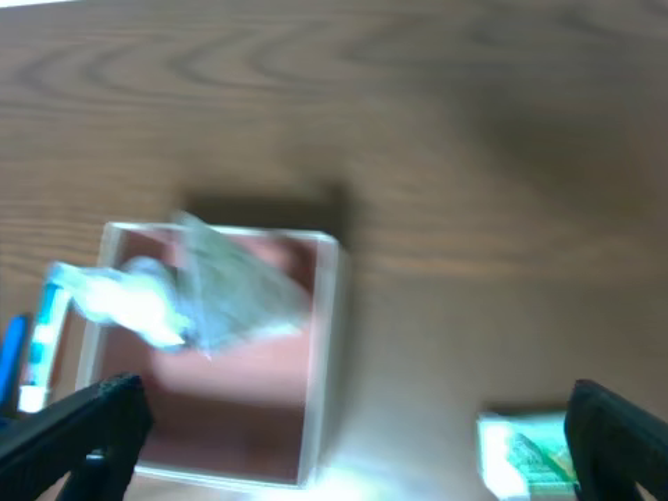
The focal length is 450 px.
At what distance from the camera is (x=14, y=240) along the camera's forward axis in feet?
1.678

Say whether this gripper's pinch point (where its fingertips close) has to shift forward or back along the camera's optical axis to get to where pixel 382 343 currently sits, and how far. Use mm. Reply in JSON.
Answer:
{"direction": "forward", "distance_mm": 328}

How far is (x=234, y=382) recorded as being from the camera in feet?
1.438

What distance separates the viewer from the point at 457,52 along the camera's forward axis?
1.529 feet

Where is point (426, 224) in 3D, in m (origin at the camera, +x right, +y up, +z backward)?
(0.090, 0.025, -0.437)

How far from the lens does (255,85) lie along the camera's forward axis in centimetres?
49.8

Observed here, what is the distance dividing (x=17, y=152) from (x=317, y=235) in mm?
412

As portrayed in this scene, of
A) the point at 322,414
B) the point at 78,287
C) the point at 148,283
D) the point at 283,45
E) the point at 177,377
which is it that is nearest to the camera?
the point at 78,287

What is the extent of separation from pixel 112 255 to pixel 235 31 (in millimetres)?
294

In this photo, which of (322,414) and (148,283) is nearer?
(148,283)

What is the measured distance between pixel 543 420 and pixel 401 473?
131 mm

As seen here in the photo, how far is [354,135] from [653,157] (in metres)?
0.287

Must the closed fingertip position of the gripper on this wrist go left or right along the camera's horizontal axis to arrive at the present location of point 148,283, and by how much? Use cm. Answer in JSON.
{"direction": "left", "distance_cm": 14.1}

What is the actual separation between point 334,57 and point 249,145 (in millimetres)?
133

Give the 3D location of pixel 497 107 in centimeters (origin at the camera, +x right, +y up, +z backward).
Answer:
(16.5, 14.4, -44.7)

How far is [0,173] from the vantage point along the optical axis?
53.2cm

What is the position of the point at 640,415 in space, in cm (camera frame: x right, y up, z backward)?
(5.1, -2.7, -7.2)

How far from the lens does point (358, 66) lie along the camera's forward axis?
0.482m

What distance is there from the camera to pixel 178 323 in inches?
13.87

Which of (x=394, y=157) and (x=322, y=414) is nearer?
(x=322, y=414)

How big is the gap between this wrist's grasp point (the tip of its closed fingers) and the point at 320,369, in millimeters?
259

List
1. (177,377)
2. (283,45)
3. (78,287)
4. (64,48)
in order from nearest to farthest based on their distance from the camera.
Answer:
1. (78,287)
2. (177,377)
3. (283,45)
4. (64,48)

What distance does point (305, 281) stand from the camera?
423mm

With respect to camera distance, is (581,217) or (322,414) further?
(581,217)

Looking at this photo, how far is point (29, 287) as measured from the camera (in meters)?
0.496

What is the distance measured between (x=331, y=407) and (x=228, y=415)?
101 millimetres

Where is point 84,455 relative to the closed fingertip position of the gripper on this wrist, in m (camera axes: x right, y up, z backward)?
(-0.045, 0.000, 0.018)
